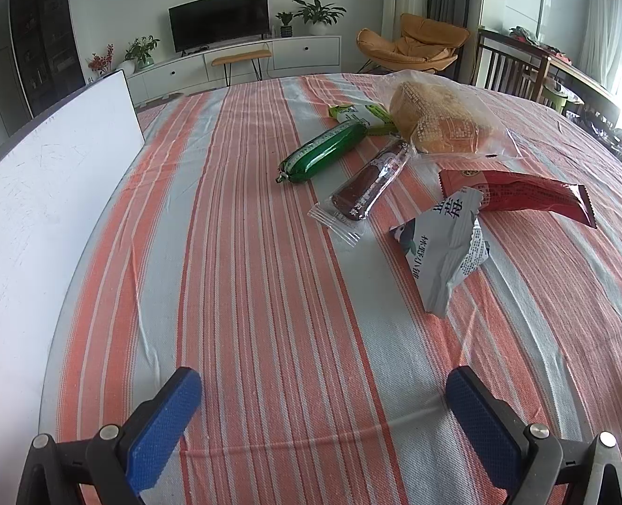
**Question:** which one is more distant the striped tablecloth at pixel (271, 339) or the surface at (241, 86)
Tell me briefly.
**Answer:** The surface at (241, 86) is more distant.

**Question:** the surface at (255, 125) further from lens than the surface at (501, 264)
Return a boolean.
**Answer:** true

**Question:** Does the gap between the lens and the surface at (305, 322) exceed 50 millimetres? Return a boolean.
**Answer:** true

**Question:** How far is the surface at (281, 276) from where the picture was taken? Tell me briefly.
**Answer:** Somewhere near 146 millimetres.

